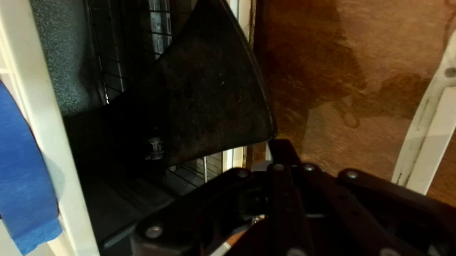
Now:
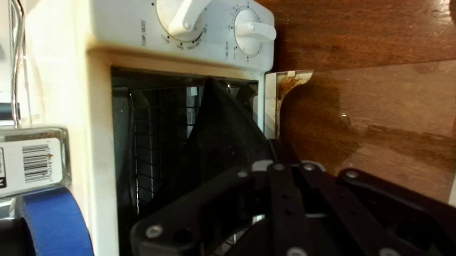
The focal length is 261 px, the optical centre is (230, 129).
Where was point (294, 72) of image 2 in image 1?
out of view
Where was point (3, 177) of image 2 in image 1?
out of view
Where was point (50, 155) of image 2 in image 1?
out of view
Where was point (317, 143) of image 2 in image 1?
[298, 34]
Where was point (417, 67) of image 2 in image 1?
out of view
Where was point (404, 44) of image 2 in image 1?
out of view
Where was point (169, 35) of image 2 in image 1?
out of view
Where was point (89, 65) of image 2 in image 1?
out of view
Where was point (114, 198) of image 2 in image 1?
[51, 85]
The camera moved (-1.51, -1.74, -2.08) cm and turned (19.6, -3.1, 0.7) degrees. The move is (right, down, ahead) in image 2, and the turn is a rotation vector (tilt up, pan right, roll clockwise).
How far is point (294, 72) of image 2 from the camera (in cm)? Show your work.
Same point in image 1: out of view, so can't triangulate
Estimated depth ≈ 25.0 cm
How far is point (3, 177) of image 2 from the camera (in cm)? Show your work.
Same point in image 1: out of view, so can't triangulate
Estimated depth ≈ 15.1 cm
